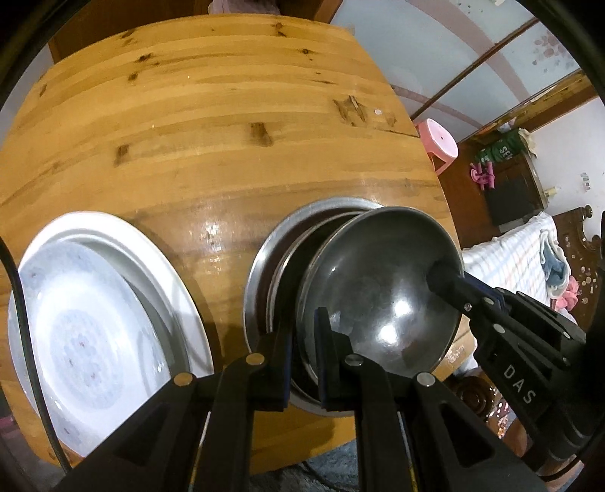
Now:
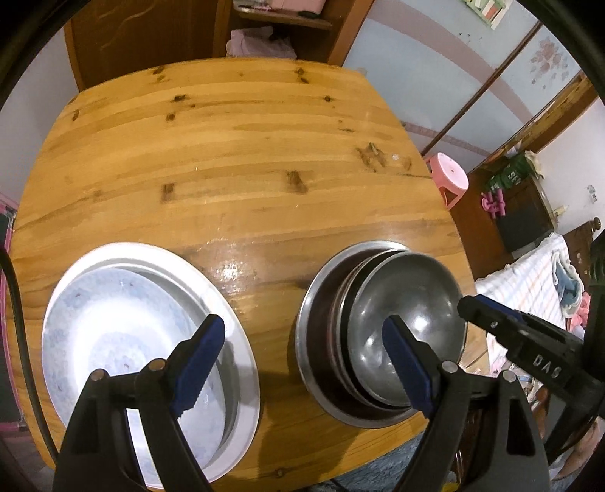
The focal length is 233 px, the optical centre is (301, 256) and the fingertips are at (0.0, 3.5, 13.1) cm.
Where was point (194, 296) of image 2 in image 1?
[141, 263]
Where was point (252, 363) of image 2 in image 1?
[203, 335]
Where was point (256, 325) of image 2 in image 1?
[209, 294]
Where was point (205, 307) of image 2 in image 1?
[151, 275]
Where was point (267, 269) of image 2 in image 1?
[222, 230]
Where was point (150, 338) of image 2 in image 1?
[100, 313]
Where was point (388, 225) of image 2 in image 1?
[365, 183]
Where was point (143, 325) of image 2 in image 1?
[93, 300]
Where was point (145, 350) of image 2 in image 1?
[96, 326]
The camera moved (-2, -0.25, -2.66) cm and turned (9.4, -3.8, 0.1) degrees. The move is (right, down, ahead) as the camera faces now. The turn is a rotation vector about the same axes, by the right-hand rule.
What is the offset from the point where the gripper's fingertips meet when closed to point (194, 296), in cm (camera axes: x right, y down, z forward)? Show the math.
Match in image 1: (141, 263)
Lens distortion: too large to triangulate
Depth ≈ 16.7 cm
Right of the camera ≈ -8.3 cm
Down from the camera ≈ 3.1 cm
Offset = (right, down, depth) − fingertips = (-8.3, 3.1, 16.7) − (0.0, 3.5, 13.1) = (-8.3, -0.4, 3.6) cm
If I closed now, would that point be between the fingertips? no
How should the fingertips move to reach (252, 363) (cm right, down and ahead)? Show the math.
Match in image 1: (203, 335)
Lens distortion: too large to triangulate
Depth ≈ 16.2 cm
Right of the camera ≈ -3.7 cm
Down from the camera ≈ 8.1 cm
Offset = (right, down, depth) − fingertips = (-3.7, 8.1, 16.2) − (0.0, 3.5, 13.1) = (-3.7, 4.6, 3.1) cm
If I closed now, would that point be between the fingertips? no
